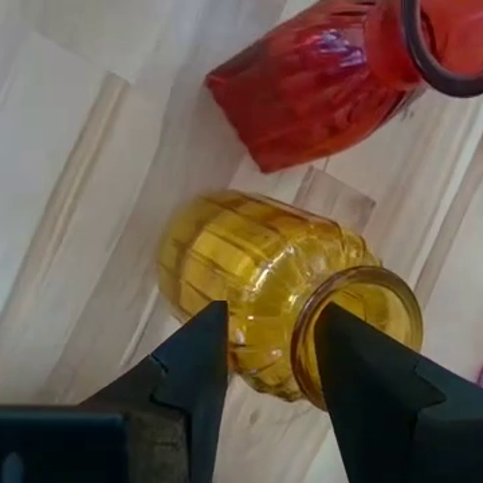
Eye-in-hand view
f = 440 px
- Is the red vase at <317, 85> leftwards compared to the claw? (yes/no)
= no
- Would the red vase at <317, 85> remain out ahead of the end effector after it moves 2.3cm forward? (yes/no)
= yes
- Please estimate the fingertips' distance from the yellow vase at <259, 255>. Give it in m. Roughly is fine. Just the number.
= 0.02
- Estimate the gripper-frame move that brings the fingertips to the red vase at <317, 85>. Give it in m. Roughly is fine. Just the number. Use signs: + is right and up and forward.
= 0.01, 0.06, 0.05
